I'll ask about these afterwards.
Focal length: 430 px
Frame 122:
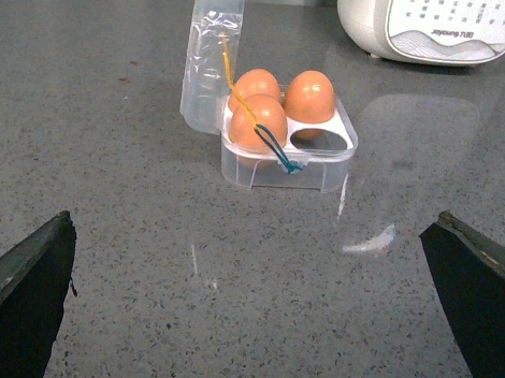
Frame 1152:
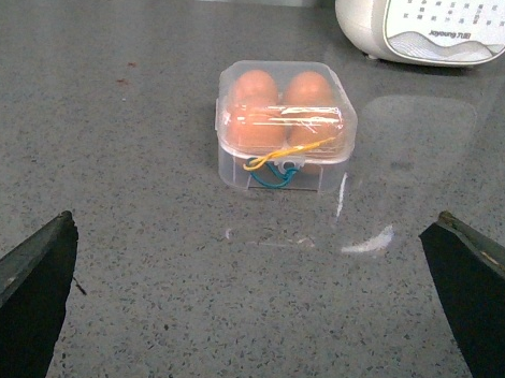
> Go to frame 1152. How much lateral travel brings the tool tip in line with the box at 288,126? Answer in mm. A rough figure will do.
Right: 46mm
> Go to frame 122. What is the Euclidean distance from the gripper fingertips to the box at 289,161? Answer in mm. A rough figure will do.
About 205mm
